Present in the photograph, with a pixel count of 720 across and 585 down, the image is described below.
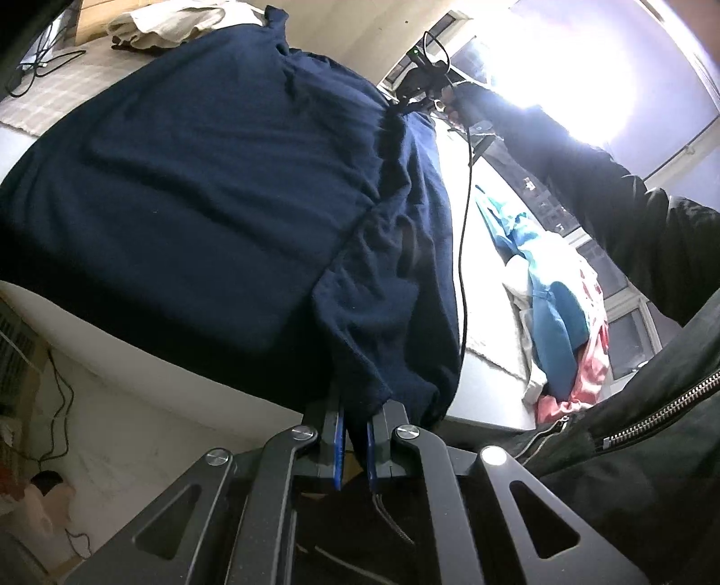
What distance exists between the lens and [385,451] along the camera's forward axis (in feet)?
0.254

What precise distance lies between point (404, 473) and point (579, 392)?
35.1 cm

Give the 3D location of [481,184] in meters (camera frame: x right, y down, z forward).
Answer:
(0.249, -0.239, 0.486)

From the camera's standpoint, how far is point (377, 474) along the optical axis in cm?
6.7

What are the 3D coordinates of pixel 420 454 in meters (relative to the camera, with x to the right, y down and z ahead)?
(0.018, 0.044, 0.070)

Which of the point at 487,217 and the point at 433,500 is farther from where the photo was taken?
the point at 487,217

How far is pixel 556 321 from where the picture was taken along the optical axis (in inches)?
11.48

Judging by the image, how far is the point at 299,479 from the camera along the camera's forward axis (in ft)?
0.215

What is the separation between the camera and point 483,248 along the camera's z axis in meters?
0.374

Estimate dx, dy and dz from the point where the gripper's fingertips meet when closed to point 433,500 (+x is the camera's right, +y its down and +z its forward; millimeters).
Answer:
(17, 11, -80)

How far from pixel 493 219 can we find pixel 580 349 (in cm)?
25.4

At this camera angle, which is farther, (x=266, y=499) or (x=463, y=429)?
(x=463, y=429)

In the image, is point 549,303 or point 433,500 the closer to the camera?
point 433,500

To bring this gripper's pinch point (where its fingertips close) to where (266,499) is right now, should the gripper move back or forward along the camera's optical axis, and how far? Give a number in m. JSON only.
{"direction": "back", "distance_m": 0.081}

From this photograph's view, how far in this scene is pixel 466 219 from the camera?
377mm

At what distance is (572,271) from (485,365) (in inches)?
9.21

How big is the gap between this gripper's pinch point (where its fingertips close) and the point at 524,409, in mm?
256

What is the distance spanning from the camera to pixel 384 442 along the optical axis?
0.265 ft

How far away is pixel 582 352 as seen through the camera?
0.919 ft

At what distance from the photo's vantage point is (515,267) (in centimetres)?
36.9

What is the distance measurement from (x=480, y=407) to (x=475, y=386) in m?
0.021

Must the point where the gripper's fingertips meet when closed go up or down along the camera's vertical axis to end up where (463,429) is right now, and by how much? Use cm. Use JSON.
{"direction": "down", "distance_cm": 7.9}

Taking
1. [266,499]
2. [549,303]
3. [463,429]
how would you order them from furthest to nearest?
[549,303] → [463,429] → [266,499]

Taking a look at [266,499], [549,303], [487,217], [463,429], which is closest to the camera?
[266,499]

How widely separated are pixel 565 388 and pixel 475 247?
0.232 metres

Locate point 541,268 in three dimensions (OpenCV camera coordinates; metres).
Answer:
(0.264, -0.050, 0.337)

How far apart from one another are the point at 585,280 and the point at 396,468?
45.8 cm
